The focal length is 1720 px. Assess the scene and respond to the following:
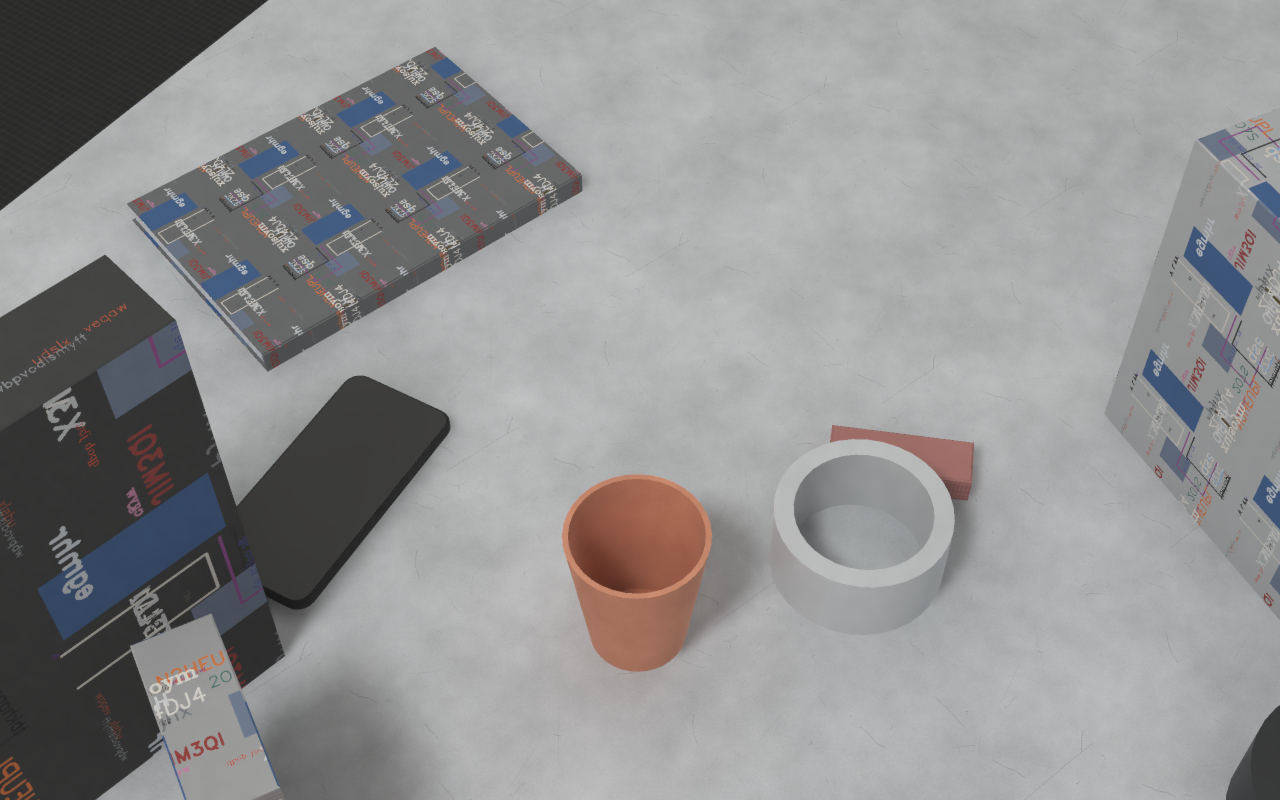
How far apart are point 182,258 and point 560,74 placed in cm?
30.4

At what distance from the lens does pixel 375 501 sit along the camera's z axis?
3.237ft

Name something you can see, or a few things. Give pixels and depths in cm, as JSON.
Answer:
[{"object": "cup", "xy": [637, 556], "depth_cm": 93.5}, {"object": "book", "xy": [352, 204], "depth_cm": 112.6}]

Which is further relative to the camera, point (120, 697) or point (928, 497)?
point (928, 497)

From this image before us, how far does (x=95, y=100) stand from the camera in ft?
7.70

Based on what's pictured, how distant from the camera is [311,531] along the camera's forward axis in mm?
974

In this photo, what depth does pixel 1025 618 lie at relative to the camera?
0.95m

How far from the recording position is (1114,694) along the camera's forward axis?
36.07 inches

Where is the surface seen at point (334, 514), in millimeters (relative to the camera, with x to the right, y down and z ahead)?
(-174, 65, 981)

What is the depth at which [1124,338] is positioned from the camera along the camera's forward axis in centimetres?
107.2

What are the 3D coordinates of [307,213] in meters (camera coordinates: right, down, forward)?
(-0.216, -0.121, 1.121)

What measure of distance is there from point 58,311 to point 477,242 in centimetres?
42.3

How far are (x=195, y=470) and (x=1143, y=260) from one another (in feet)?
2.08

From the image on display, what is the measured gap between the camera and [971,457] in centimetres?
99.0

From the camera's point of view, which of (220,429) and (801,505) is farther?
(220,429)

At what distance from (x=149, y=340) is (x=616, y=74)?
586mm

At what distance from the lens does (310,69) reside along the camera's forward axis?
48.56 inches

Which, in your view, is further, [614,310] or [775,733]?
[614,310]
